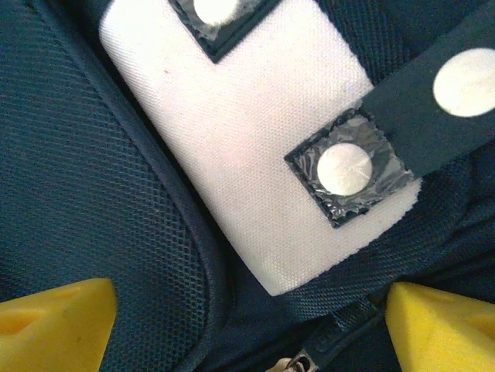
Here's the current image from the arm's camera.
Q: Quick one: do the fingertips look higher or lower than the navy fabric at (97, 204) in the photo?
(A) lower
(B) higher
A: (A)
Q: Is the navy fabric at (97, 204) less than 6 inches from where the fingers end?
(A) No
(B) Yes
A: (B)
